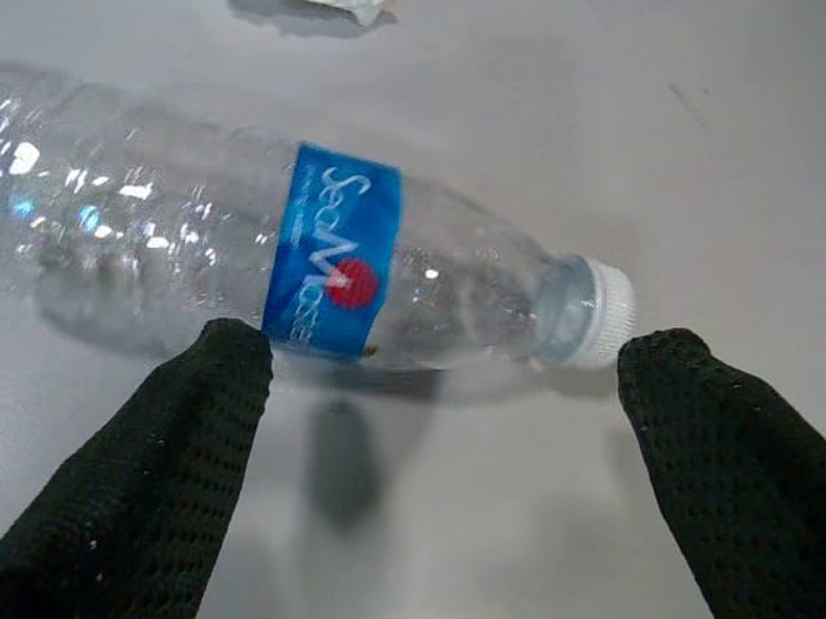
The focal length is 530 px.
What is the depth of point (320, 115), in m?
0.177
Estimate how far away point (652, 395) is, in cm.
8.8
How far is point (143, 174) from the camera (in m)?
0.125
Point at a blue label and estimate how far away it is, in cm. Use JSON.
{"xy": [342, 213], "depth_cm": 11.6}
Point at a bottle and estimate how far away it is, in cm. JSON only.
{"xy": [147, 216], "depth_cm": 12.3}
